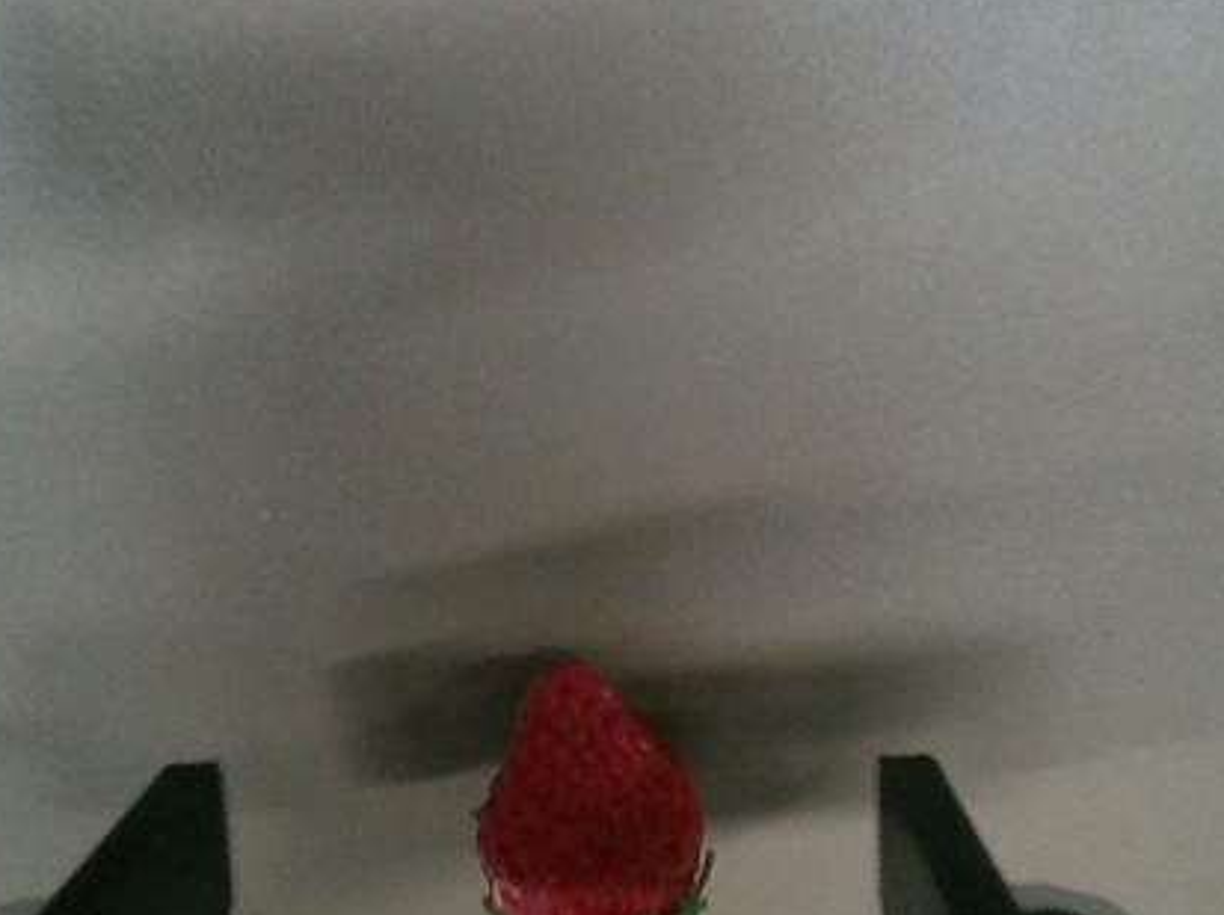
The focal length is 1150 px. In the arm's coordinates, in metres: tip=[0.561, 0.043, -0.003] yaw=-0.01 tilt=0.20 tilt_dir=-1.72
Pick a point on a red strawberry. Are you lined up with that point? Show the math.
Red strawberry: at (594, 815)
Where the gripper would land: (554, 783)
Error right in the image ≈ 0.007 m
Error up in the image ≈ 0.005 m (as if seen from straight overhead; perspective puts the point's pixel below the landing spot)
Image right, in the arm's axes = (cos(yaw), sin(yaw)) = (cos(-0.01), sin(-0.01)) = (1.000, -0.010)
Image up, in the arm's axes = (-sin(yaw), cos(yaw)) = (0.010, 1.000)
Move = error right * image right + error up * image up = 0.007 * (1.000, -0.010) + 0.005 * (0.010, 1.000) = (0.007, 0.005) m
Target = tip + move = (0.561, 0.043) + (0.007, 0.005) = (0.568, 0.048) m
Length of the move = sqrt(0.007^2 + 0.005^2) = 0.009 m
Lined up (within 0.02 m)? 0.009 < 0.02, so yes
